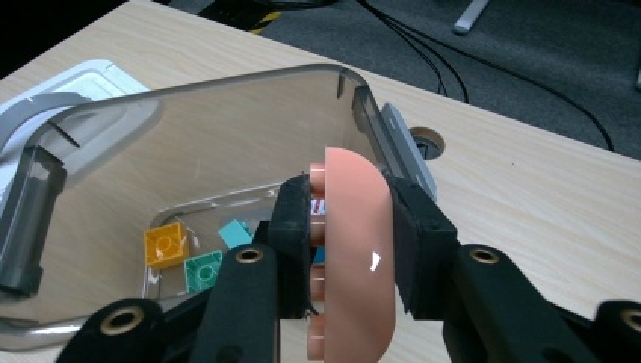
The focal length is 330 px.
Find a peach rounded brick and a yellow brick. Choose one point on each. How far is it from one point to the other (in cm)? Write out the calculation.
Peach rounded brick: at (356, 256), depth ≈ 8.6 cm
Yellow brick: at (165, 244), depth ≈ 29.3 cm
Difference across the image ≈ 15.2 cm
Depth difference = 29.3 − 8.6 = 20.7 cm
Distance = √(difference across the image² + depth difference²) = √(15.2² + 20.7²) = 25.7 cm
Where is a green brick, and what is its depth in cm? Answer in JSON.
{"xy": [203, 271], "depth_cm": 27.7}
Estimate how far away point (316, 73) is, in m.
0.250
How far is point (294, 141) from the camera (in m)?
0.308
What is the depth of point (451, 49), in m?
1.451
